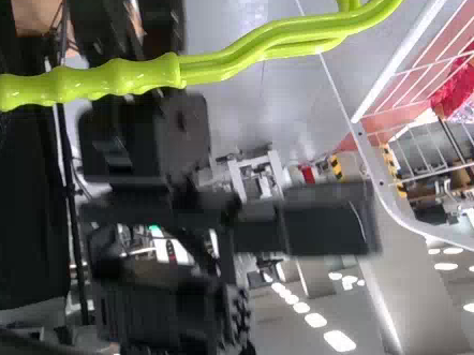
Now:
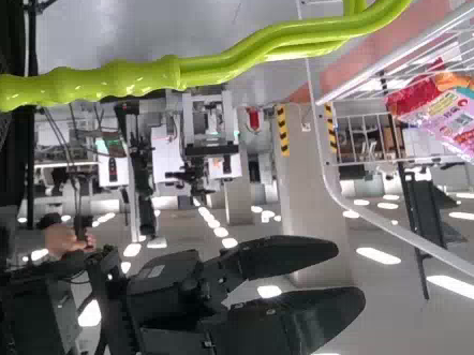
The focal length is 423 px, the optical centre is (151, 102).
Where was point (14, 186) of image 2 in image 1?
[58, 272]
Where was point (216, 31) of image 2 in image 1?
[247, 91]
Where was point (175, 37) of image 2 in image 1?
[207, 104]
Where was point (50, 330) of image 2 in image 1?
out of view
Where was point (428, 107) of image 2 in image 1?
out of view
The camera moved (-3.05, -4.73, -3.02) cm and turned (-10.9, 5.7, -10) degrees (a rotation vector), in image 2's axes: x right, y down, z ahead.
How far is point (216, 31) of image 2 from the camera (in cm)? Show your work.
Match in image 1: (247, 91)
Lens distortion: small
Corrected for the turn = (247, 91) rotated by (10.9, -5.7, 10) degrees = (213, 24)
Parallax in y = 24 - 31 = -7 px, too small to triangulate
Depth by eye ≈ 309.7 cm
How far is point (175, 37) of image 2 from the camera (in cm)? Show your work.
Match in image 1: (207, 104)
Lens distortion: small
Corrected for the turn = (207, 104) rotated by (10.9, -5.7, 10) degrees = (171, 29)
Parallax in y = 29 - 37 = -8 px, too small to triangulate
Depth by eye ≈ 315.2 cm
